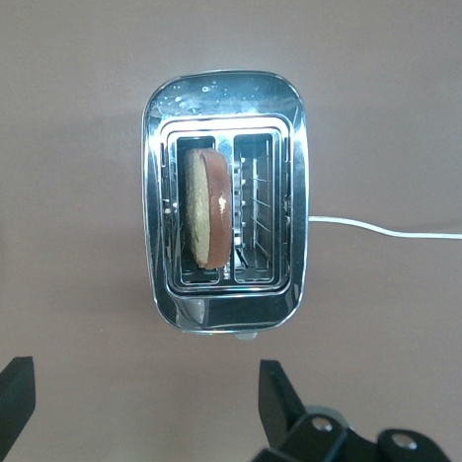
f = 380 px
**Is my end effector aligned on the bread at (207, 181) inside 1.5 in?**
Nope

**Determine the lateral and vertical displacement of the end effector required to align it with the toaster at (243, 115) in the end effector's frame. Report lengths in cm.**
Right 7.3 cm; up 14.1 cm

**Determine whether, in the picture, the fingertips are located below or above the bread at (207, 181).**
Below

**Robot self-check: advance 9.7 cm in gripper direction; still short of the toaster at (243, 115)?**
Yep

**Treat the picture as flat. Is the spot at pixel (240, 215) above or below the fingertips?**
Above

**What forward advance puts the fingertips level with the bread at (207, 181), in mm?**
151 mm

